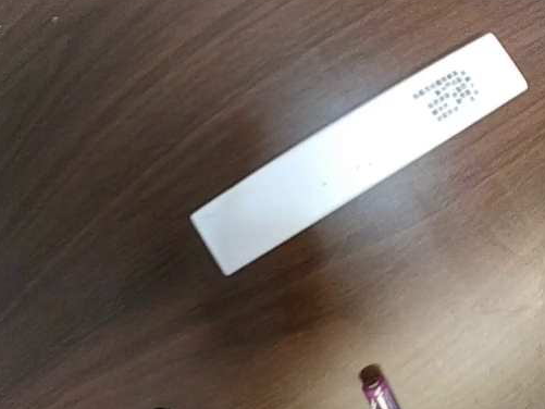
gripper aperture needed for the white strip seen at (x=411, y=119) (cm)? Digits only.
3
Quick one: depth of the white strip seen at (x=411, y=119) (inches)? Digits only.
5
